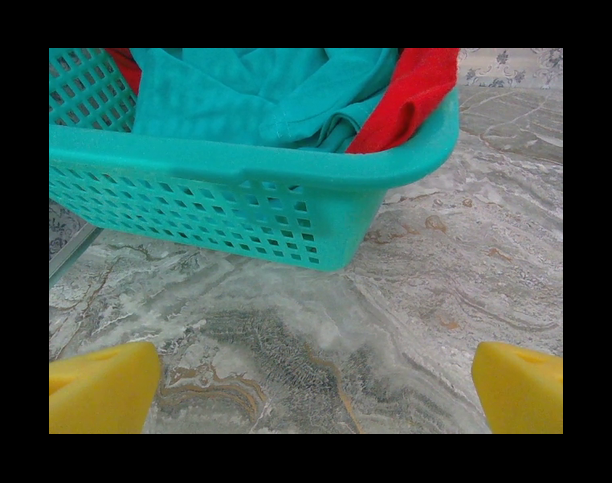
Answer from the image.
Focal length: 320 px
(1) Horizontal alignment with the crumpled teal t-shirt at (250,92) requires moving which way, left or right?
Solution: Left.
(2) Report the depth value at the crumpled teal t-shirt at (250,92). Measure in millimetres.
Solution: 230 mm.
